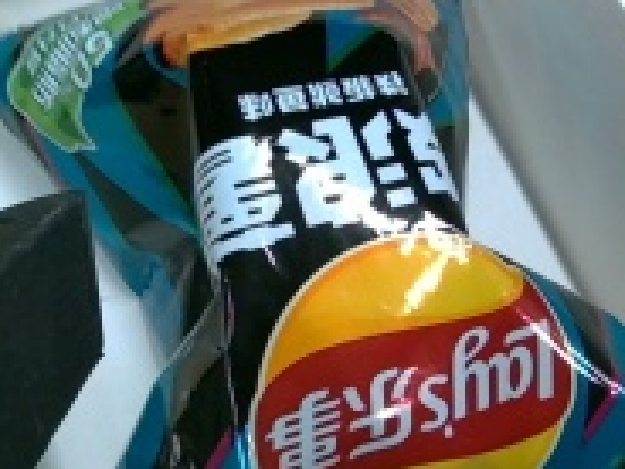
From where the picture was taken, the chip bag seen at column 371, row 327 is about 5.1 in away.
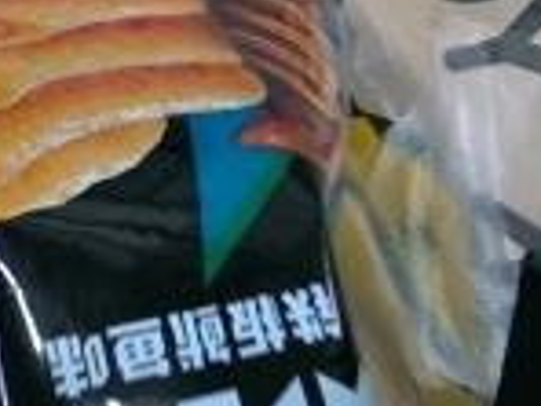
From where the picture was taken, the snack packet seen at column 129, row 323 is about 3.4 in away.
